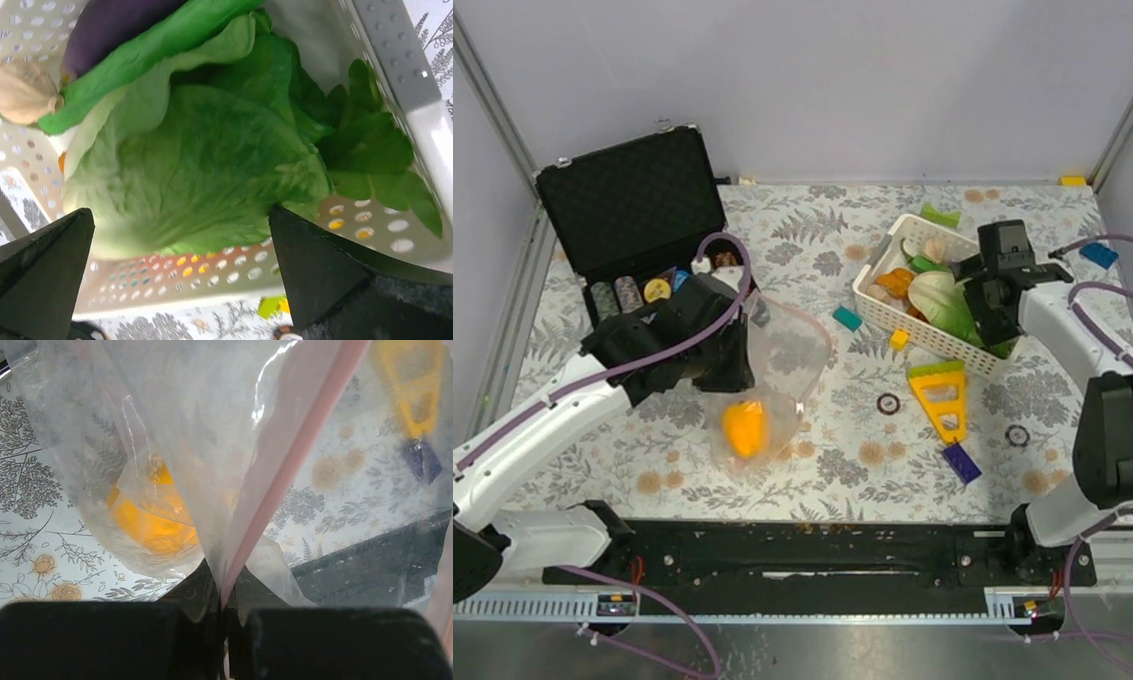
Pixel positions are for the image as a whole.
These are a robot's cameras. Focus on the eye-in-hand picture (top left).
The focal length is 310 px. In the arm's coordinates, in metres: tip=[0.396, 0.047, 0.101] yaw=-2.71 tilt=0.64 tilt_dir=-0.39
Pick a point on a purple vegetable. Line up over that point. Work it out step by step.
Purple vegetable: pixel (105, 29)
Spot straight below the gripper: (181, 215)
Error right in the picture ≈ -0.076 m
Error up in the picture ≈ 0.083 m
Picture right, in the arm's axes = (cos(yaw), sin(yaw)) = (cos(-2.71), sin(-2.71)) = (-0.908, -0.418)
Picture up, in the arm's axes = (-sin(yaw), cos(yaw)) = (0.418, -0.908)
Move = error right · picture right + error up · picture up = -0.076 · (-0.908, -0.418) + 0.083 · (0.418, -0.908) = (0.104, -0.044) m
Goal = tip + move = (0.396, 0.047) + (0.104, -0.044) = (0.500, 0.003) m
Length of the move = √(0.104² + (-0.044)²) = 0.113 m
Lined up already (within 0.02 m)? 0.113 ≥ 0.02, so no
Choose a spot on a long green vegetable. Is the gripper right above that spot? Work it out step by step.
Long green vegetable: pixel (162, 43)
Spot straight below the gripper: (181, 215)
Error right in the picture ≈ -0.028 m
Error up in the picture ≈ 0.075 m
Picture right, in the arm's axes = (cos(yaw), sin(yaw)) = (cos(-2.71), sin(-2.71)) = (-0.908, -0.418)
Picture up, in the arm's axes = (-sin(yaw), cos(yaw)) = (0.418, -0.908)
Move = error right · picture right + error up · picture up = -0.028 · (-0.908, -0.418) + 0.075 · (0.418, -0.908) = (0.057, -0.056) m
Goal = tip + move = (0.396, 0.047) + (0.057, -0.056) = (0.453, -0.009) m
Length of the move = √(0.057² + (-0.056)²) = 0.080 m
Lined up (within 0.02 m)? 0.080 ≥ 0.02, so no
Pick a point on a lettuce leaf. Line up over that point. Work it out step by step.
Lettuce leaf: pixel (199, 159)
Spot straight below the gripper: (181, 215)
Error right in the picture ≈ 0.010 m
Error up in the picture ≈ 0.031 m
Picture right, in the arm's axes = (cos(yaw), sin(yaw)) = (cos(-2.71), sin(-2.71)) = (-0.908, -0.418)
Picture up, in the arm's axes = (-sin(yaw), cos(yaw)) = (0.418, -0.908)
Move = error right · picture right + error up · picture up = 0.010 · (-0.908, -0.418) + 0.031 · (0.418, -0.908) = (0.004, -0.032) m
Goal = tip + move = (0.396, 0.047) + (0.004, -0.032) = (0.400, 0.015) m
Length of the move = √(0.004² + (-0.032)²) = 0.032 m
Lined up already (within 0.02 m)? 0.032 ≥ 0.02, so no
